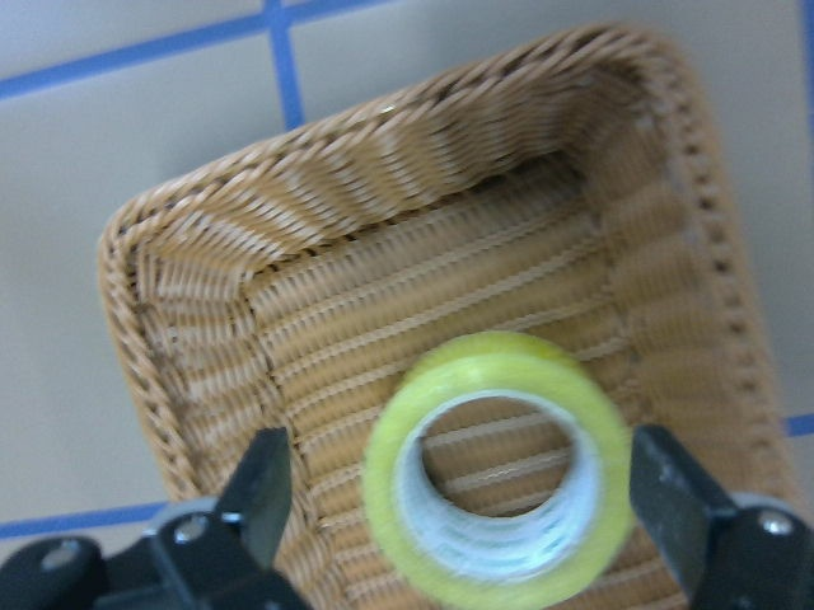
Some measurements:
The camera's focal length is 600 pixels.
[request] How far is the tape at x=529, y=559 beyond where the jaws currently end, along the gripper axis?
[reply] 7.9 cm.
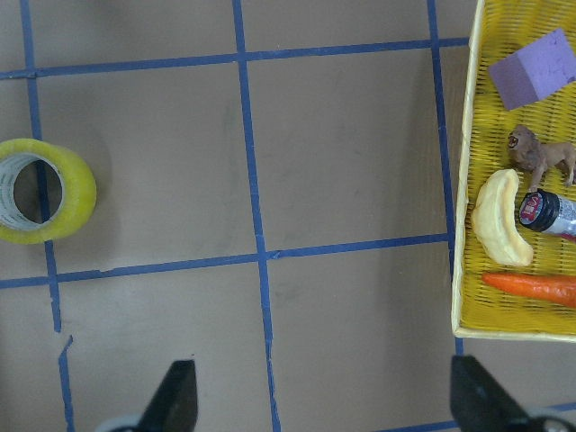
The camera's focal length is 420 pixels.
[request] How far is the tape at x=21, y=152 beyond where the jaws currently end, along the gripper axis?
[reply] 28.4 cm.
